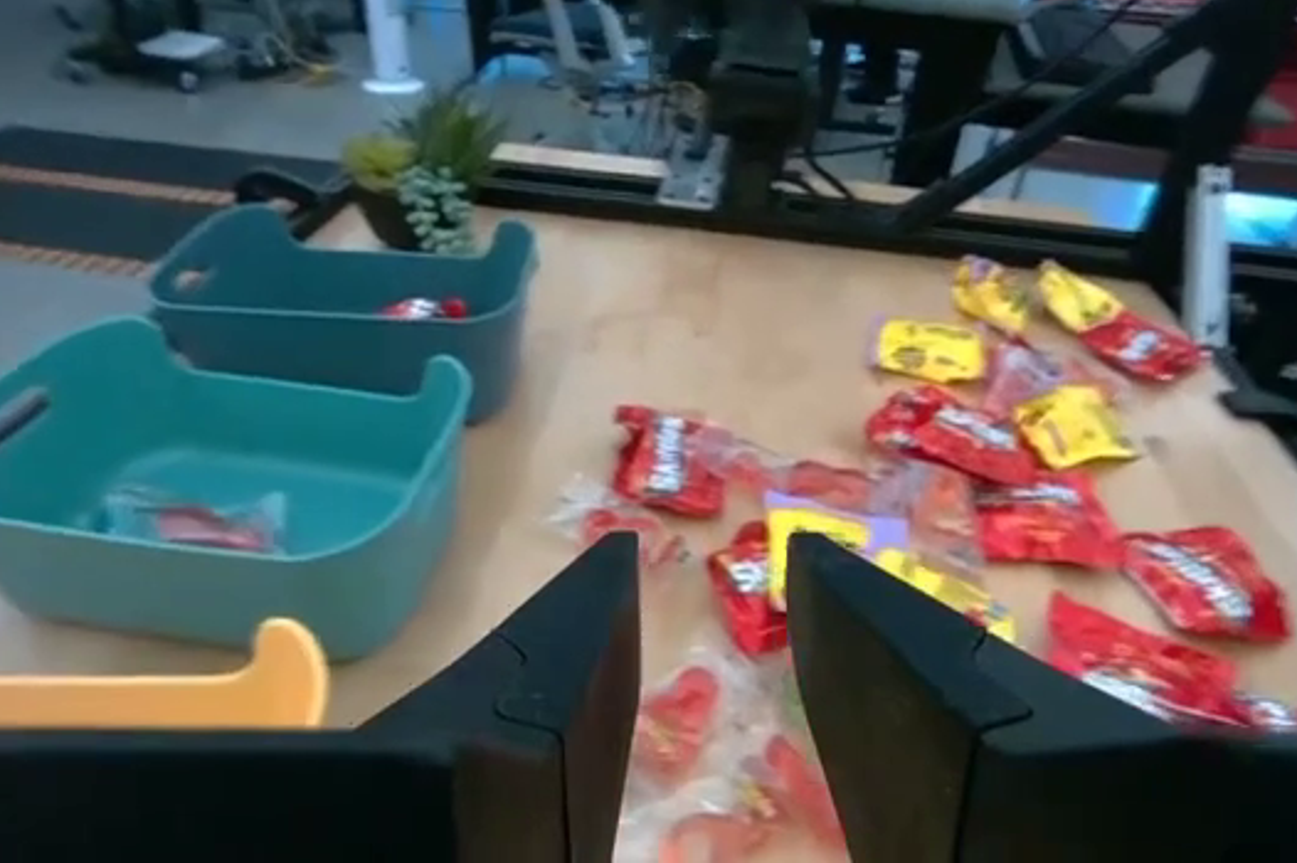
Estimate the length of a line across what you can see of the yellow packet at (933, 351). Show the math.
Physical size ≈ 7.6 cm
Endpoints: (874, 347), (982, 356)
Apparent size = √((982 − 874)² + (356 − 347)²) = 108 px
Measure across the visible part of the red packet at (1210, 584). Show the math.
Physical size ≈ 6.4 cm
Endpoints: (1135, 584), (1273, 584)
Apparent size = 1273 − 1135 = 138 px
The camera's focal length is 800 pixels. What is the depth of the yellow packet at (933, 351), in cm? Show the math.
Distance = focal length × physical size / apparent size = 800 × 7.6 / 108 = 56.3 cm
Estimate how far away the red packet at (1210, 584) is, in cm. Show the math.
Distance = focal length × physical size / apparent size = 800 × 6.4 / 138 = 37.1 cm
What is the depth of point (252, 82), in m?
4.030
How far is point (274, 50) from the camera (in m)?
4.212
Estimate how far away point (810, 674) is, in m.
0.099
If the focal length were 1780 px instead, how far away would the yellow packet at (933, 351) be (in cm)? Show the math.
Distance = focal length × physical size / apparent size = 1780 × 7.6 / 108 = 125.3 cm
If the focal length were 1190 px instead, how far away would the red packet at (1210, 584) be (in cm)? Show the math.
Distance = focal length × physical size / apparent size = 1190 × 6.4 / 138 = 55.2 cm
